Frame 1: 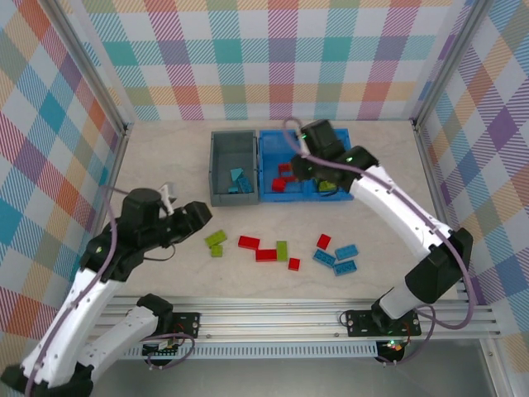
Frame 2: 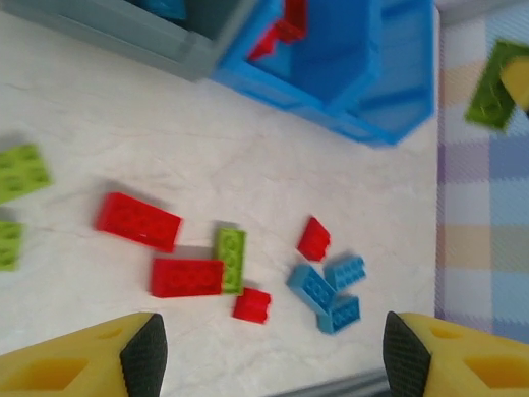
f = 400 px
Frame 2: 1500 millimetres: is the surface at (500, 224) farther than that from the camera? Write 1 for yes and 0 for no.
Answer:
0
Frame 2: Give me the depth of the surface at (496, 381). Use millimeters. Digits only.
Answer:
70
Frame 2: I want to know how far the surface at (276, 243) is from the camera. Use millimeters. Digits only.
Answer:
457
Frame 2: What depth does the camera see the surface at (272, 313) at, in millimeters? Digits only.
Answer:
450
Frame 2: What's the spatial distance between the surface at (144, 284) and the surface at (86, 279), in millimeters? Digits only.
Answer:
48
